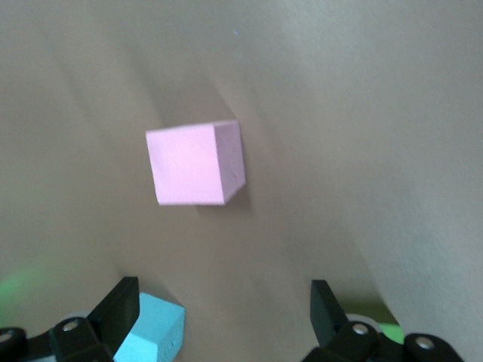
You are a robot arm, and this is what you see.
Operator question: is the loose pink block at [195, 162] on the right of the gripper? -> no
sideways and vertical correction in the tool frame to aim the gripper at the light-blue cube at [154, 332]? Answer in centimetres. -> left by 9 centimetres, then down by 11 centimetres
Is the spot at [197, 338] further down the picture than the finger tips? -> yes
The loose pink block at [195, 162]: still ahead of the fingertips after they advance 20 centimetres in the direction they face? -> no
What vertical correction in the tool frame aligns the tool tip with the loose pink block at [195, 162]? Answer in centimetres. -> up by 7 centimetres
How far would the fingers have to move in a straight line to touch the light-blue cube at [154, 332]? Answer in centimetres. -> ~19 centimetres
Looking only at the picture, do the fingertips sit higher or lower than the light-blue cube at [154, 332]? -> higher
